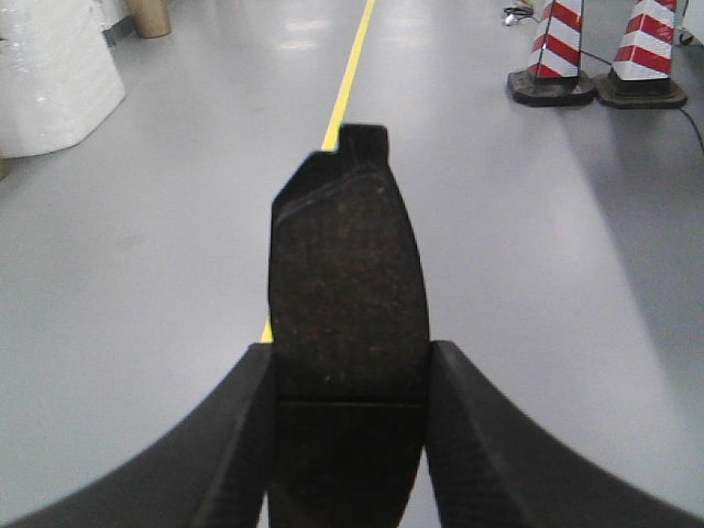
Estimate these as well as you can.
the surface at (506, 175) camera range (feet): 7
the surface at (519, 275)/the surface at (556, 30) farther from lens: surface at (556, 30)
3D distance between the surface at (519, 275) and the surface at (593, 194) (feet): 2
the surface at (468, 52) minus the surface at (215, 503) depth (feet): 10
the surface at (593, 194) camera depth (feet): 6
